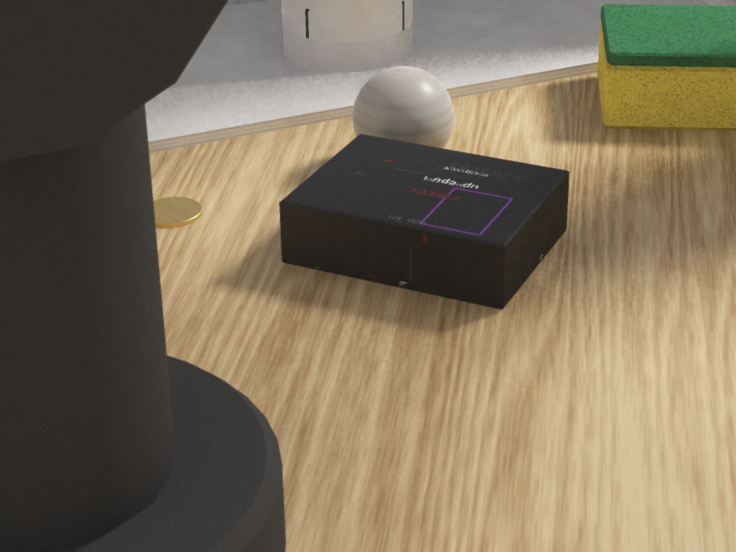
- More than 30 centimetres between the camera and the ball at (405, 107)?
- Yes.
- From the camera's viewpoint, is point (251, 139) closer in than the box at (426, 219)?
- No.
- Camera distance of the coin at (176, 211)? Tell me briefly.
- Roughly 64.0 centimetres from the viewpoint.
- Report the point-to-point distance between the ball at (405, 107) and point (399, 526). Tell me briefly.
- Estimated: 23.5 centimetres.
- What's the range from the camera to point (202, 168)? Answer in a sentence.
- Its depth is about 68.2 centimetres.
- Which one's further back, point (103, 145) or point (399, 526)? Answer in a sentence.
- I think point (399, 526).
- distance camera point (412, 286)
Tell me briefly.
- Roughly 58.3 centimetres from the viewpoint.
